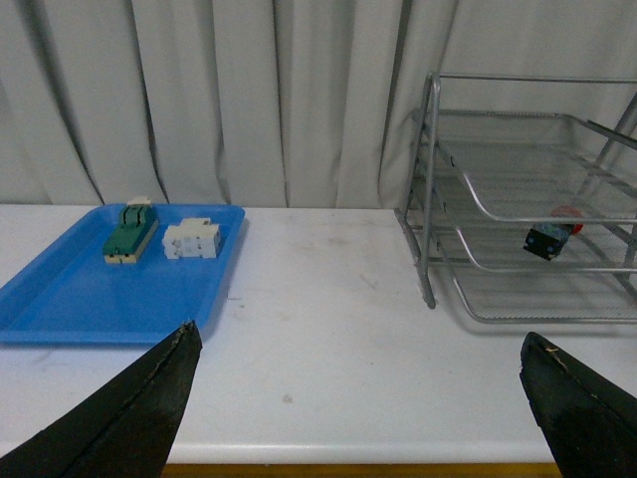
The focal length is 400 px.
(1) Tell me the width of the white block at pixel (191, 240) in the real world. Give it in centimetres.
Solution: 8.3 cm
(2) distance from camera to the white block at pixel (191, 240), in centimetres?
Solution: 58.4 cm
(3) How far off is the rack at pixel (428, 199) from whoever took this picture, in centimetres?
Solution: 52.6 cm
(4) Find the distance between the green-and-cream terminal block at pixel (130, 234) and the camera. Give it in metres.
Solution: 0.600 m
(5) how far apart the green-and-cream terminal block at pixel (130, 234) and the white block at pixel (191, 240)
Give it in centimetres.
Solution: 9.9 cm
